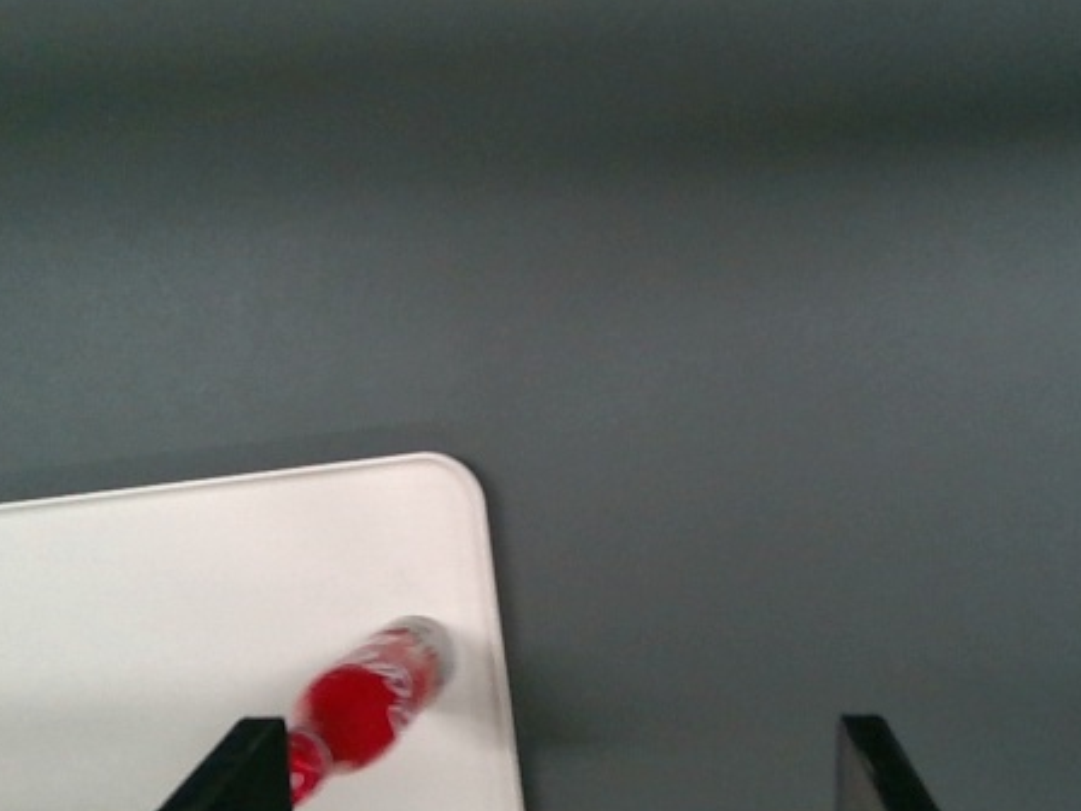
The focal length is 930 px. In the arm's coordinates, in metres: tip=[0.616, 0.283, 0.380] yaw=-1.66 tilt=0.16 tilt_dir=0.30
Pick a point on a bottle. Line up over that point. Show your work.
Bottle: pixel (370, 703)
Where the gripper would land: (641, 513)
Offset right in the picture: about -0.120 m
Offset up in the picture: about -0.072 m
Picture right, in the arm's axes = (cos(yaw), sin(yaw)) = (cos(-1.66), sin(-1.66)) = (-0.089, -0.996)
Picture up, in the arm's axes = (-sin(yaw), cos(yaw)) = (0.996, -0.089)
Move = offset right * picture right + offset up * picture up = -0.120 * (-0.089, -0.996) + (-0.072) * (0.996, -0.089) = (-0.061, 0.126) m
New position = tip + move = (0.616, 0.283) + (-0.061, 0.126) = (0.555, 0.409) m
Distance to move = sqrt((-0.061)^2 + 0.126^2) = 0.140 m
Lined up before the move (within 0.02 m)? 0.140 >= 0.02, so no
